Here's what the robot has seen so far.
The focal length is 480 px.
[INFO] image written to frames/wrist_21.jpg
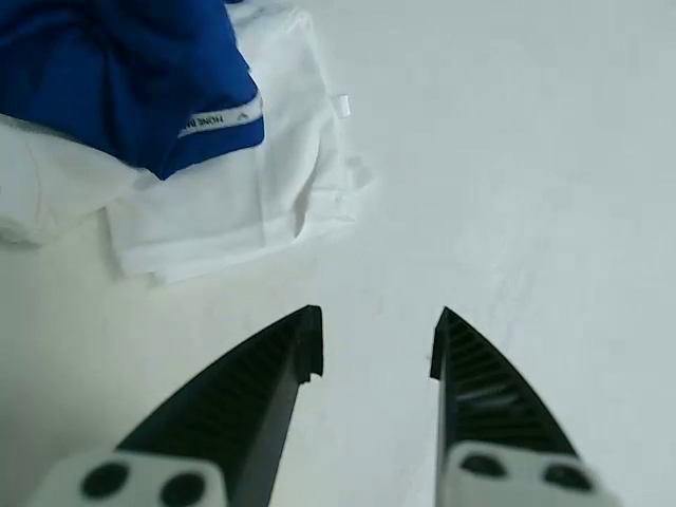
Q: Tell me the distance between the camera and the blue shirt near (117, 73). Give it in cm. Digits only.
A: 27.1
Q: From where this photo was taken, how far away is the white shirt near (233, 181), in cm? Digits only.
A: 28.5
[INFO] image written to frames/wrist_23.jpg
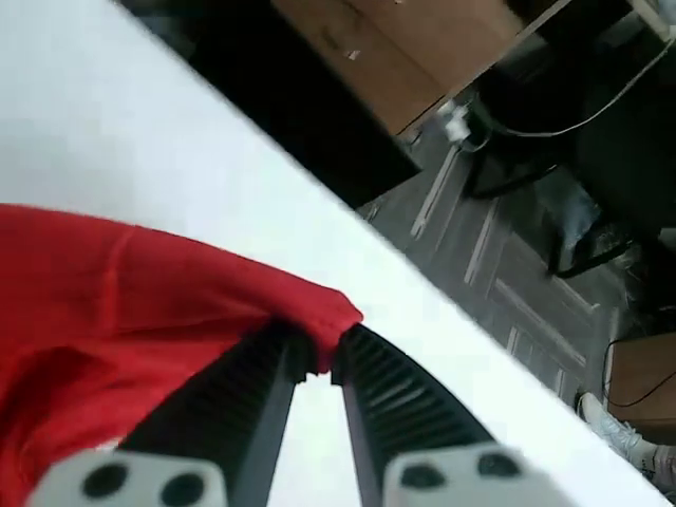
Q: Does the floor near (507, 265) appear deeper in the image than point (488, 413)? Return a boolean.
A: true
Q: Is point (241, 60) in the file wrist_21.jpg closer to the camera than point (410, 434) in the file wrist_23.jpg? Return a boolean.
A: false
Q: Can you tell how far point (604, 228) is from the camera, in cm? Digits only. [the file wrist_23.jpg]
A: 185.9
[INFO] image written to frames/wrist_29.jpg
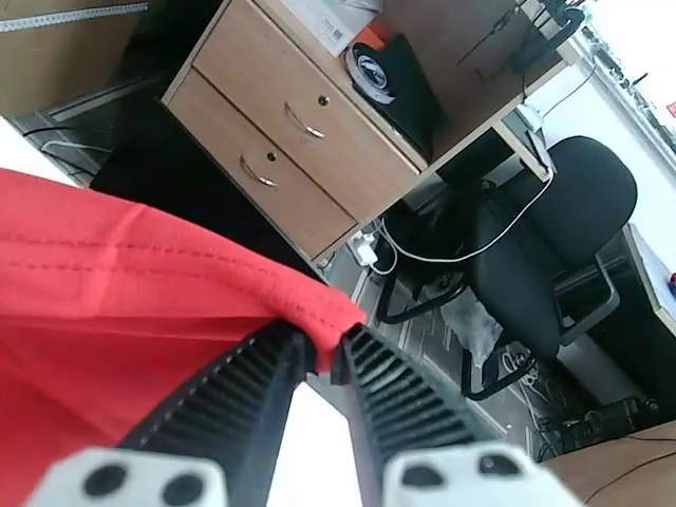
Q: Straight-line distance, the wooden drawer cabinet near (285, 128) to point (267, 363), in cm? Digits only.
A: 105.6
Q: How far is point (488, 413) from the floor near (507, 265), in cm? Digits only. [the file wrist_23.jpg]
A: 130.5
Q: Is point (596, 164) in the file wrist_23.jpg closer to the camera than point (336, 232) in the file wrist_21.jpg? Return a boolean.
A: false
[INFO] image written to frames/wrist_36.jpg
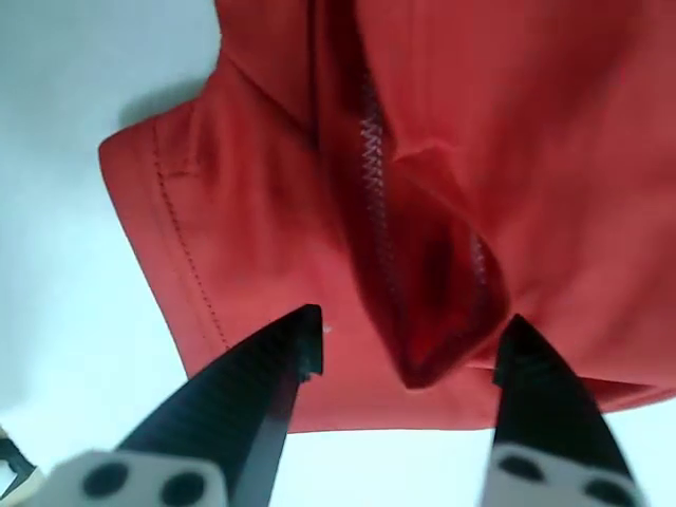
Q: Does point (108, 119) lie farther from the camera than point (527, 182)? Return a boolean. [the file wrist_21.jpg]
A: false
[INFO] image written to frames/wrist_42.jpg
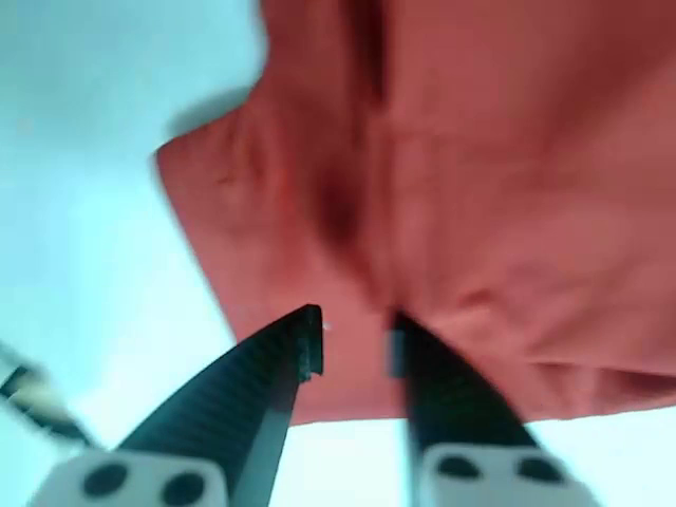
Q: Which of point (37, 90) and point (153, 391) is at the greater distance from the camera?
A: point (153, 391)
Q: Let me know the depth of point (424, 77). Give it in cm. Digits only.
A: 11.5
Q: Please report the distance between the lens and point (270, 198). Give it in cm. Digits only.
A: 13.4
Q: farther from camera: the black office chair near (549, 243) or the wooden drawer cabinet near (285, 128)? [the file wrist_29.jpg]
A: black office chair
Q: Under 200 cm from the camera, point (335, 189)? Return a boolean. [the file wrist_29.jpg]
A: true
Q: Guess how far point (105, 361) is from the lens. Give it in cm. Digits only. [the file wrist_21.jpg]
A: 26.3
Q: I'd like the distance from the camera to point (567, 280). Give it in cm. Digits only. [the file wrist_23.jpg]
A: 174.7
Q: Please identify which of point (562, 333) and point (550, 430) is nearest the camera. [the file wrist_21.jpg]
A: point (550, 430)
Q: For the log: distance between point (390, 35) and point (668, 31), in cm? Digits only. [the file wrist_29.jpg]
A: 116.4
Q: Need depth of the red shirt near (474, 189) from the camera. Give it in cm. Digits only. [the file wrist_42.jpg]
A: 12.9
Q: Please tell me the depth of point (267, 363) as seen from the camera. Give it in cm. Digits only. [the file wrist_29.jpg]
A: 10.8
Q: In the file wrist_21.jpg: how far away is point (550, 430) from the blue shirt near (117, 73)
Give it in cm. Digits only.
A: 27.7
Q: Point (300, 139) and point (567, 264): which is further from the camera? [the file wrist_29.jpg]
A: point (567, 264)
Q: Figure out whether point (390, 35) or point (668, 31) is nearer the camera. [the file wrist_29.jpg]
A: point (390, 35)
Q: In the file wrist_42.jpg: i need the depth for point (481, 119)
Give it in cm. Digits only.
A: 12.0
